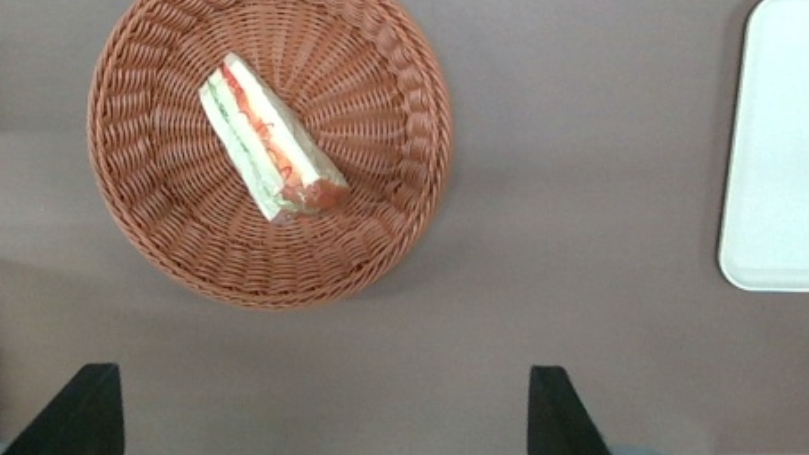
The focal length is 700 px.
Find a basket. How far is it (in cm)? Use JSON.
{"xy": [332, 42], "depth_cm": 58.0}
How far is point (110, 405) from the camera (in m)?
0.14
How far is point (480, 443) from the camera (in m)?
0.66
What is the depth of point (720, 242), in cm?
61.9
